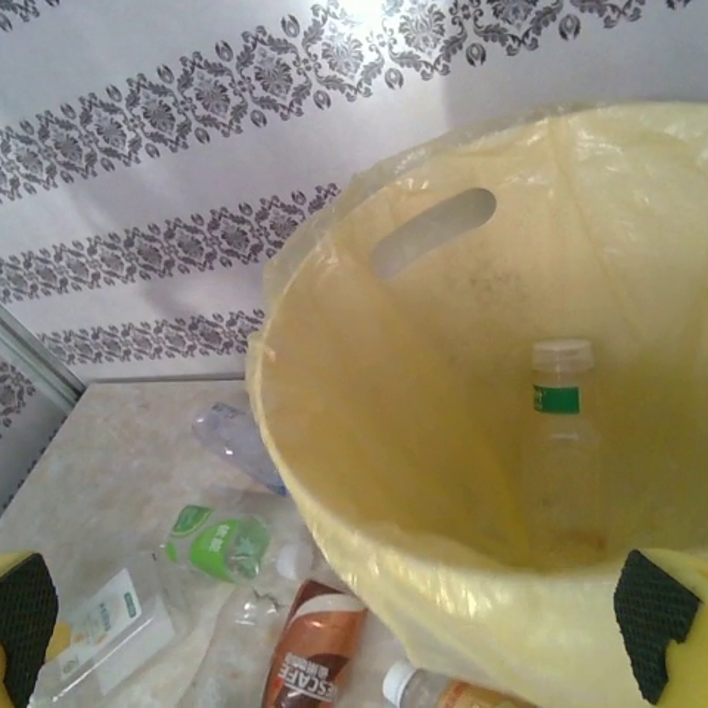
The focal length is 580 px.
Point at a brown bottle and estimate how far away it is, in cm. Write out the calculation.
Pixel: (314, 649)
Edge pixels: (279, 640), (347, 665)
Size in the image = √((347 - 279)² + (665 - 640)²) = 72 px
Actual size ≈ 5.4 cm
Depth = focal length · actual size / size in the image = 580 · 5.4 / 72 = 43.5 cm
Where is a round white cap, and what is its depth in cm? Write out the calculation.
Pixel: (555, 354)
Edge pixels: (533, 356), (592, 356)
Size in the image = 592 - 533 = 59 px
Actual size ≈ 3.9 cm
Depth = focal length · actual size / size in the image = 580 · 3.9 / 59 = 38.3 cm
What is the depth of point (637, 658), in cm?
9.0
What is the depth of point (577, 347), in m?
0.394
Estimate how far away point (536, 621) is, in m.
0.165
